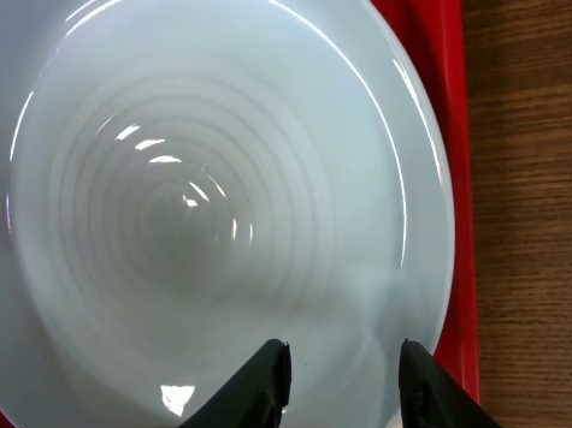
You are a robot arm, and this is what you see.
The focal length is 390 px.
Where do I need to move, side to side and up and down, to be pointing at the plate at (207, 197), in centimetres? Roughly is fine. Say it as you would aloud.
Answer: Left by five centimetres; up by two centimetres.
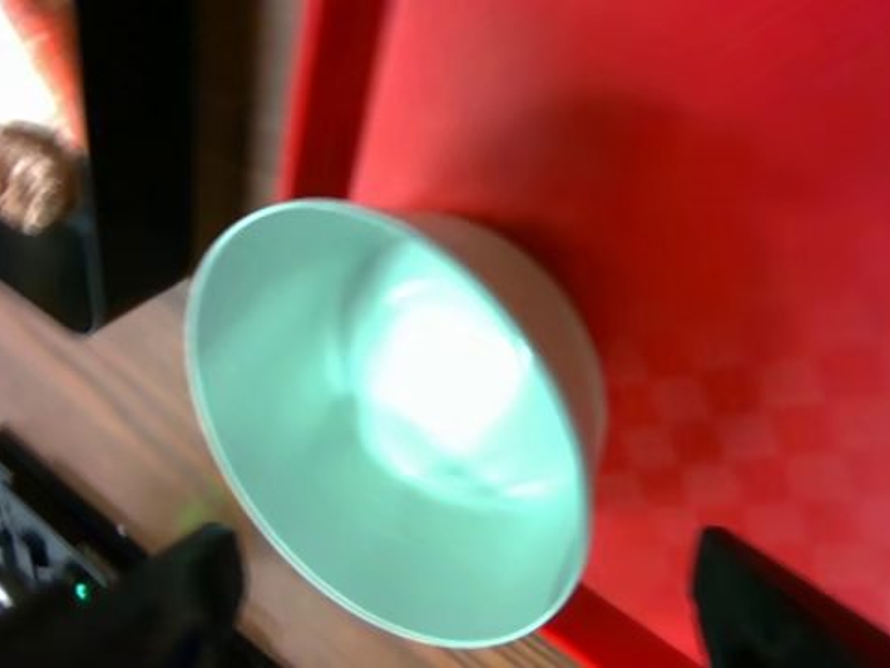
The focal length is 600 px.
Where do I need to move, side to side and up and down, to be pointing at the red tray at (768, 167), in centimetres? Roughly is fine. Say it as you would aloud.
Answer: Right by six centimetres; up by five centimetres.
